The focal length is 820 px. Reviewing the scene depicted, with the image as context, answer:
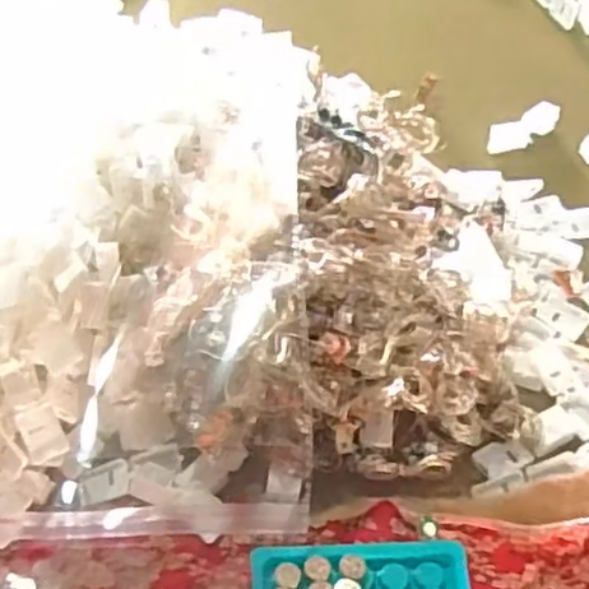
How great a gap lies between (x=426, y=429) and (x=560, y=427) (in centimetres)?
6.9

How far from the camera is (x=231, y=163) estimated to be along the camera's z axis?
527 millimetres

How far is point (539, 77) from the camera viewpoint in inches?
25.02

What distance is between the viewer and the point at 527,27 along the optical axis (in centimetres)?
66.8

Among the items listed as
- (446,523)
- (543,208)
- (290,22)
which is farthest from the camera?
(290,22)

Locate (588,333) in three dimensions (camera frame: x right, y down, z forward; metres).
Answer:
(0.165, 0.023, 0.476)

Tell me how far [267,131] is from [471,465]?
9.79 inches

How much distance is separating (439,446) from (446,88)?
0.309 metres

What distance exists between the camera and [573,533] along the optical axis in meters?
0.386

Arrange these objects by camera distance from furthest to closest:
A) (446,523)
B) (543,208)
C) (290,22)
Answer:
1. (290,22)
2. (543,208)
3. (446,523)

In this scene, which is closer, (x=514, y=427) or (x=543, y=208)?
(x=514, y=427)

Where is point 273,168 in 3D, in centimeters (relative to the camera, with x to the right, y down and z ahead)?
(-1.4, -7.8, 52.8)

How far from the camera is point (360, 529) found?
395 mm

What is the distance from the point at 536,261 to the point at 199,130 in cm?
22.5

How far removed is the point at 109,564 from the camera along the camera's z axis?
15.01 inches

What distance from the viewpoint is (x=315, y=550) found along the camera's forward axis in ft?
1.185

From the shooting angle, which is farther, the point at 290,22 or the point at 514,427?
the point at 290,22

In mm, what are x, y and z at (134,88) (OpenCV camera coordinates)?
(-113, -143, 582)

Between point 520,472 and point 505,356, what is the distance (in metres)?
0.068

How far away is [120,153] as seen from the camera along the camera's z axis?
0.489m

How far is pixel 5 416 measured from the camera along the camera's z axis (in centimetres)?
40.5

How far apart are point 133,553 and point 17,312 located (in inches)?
5.31
